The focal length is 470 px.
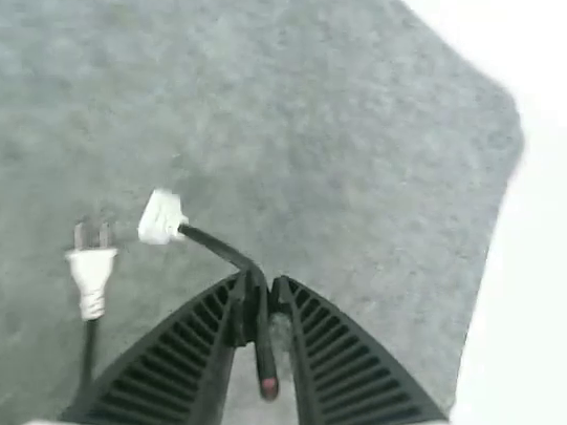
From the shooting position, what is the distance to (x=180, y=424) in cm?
8.2

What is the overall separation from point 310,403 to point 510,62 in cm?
44.7

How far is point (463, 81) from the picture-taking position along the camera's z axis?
0.41 metres

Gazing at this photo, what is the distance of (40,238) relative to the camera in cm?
25.2

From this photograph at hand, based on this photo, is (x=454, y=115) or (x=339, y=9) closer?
(x=339, y=9)

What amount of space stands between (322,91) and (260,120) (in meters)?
0.06

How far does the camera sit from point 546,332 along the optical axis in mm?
452

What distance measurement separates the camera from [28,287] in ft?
0.82

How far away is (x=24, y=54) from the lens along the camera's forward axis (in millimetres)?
246

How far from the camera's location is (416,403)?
0.09 m

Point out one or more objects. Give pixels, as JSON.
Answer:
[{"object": "black cord", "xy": [217, 246]}]

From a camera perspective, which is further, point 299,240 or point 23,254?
point 299,240

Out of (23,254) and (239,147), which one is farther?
(239,147)

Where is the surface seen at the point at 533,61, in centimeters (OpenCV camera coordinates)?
(23.5, -14.2, 43.7)

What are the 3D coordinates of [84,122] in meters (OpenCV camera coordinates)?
(-0.108, -0.049, 0.260)

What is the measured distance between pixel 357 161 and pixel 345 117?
3.4 cm

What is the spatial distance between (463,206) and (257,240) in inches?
7.94

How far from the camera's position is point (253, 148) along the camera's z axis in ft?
1.01
